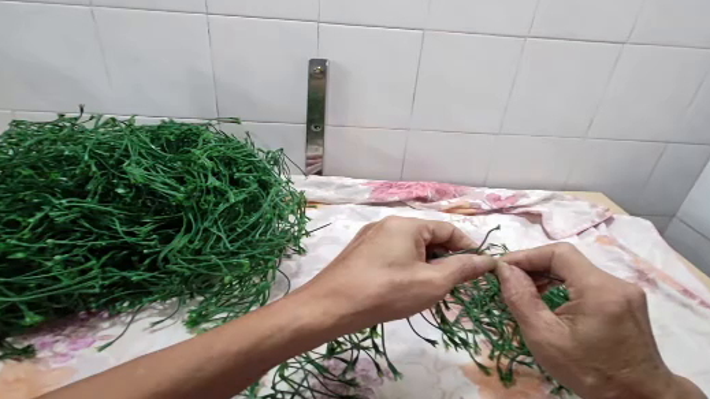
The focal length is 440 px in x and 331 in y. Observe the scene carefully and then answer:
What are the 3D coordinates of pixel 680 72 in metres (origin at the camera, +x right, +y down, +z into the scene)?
(0.500, -0.257, 0.623)

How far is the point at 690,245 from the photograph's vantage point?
804 mm

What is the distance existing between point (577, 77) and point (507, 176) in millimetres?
238

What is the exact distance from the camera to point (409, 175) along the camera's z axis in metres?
0.75

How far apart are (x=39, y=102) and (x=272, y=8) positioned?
1.296 ft

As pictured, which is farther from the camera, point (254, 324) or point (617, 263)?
point (617, 263)

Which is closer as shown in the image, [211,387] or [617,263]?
[211,387]

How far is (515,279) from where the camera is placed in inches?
11.83

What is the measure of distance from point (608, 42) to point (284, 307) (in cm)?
64.7

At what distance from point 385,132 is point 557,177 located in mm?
329

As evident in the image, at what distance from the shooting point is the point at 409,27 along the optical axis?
1.882ft

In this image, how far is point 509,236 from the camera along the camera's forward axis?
583 mm

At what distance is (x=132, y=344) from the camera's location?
1.377 ft

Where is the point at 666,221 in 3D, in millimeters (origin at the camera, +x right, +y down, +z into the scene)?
(613, 54, 835)

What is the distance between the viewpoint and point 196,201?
0.44 metres

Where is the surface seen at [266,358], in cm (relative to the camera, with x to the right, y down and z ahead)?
(-4.6, 11.1, 25.2)

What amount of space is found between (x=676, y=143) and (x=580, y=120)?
0.19 metres

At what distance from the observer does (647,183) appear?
0.77m

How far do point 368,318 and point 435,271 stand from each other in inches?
2.10

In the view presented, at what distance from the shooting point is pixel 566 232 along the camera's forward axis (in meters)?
0.60
